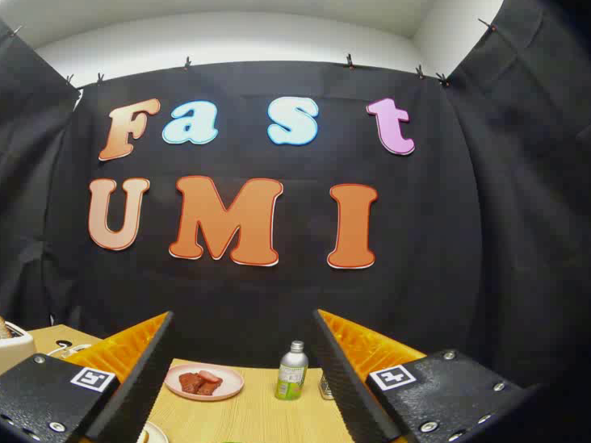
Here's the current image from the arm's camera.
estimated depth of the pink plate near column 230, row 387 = 50.2 cm
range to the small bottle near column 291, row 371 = 45.9 cm
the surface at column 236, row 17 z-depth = 129.7 cm
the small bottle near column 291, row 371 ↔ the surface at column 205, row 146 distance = 85.4 cm
